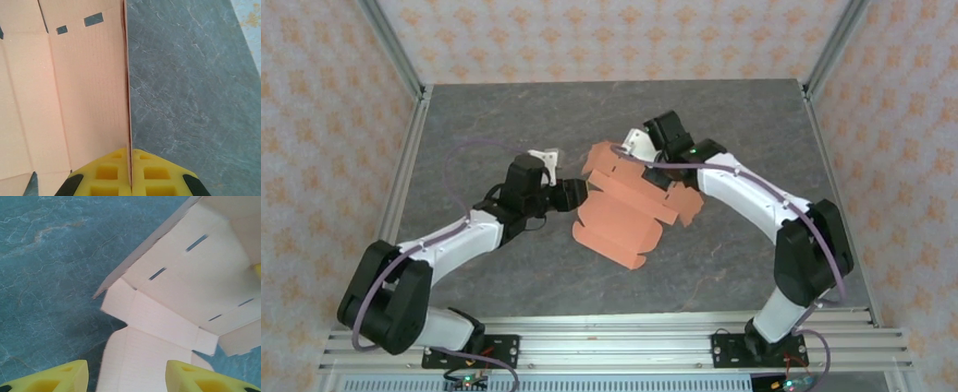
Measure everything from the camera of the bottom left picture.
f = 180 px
**Question:** Fingertips to the paper box @ (176,298), what's the distance? In centimetres, please.
**Answer:** 14.3

